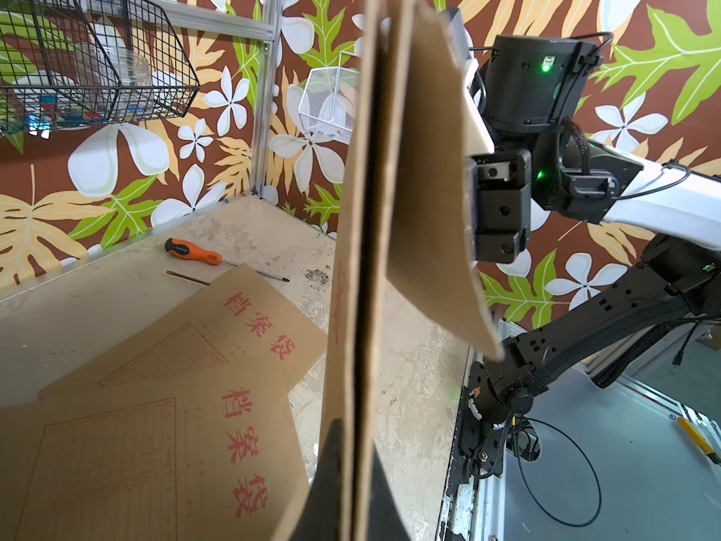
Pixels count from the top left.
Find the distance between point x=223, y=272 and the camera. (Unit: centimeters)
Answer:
62.7
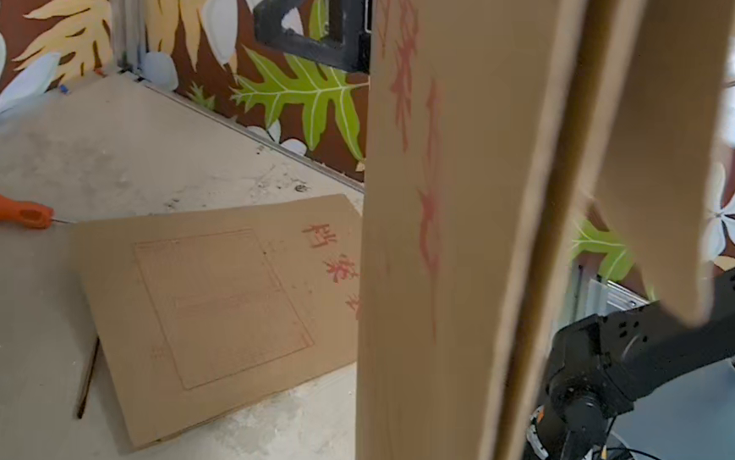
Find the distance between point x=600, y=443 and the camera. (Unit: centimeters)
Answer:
51.4
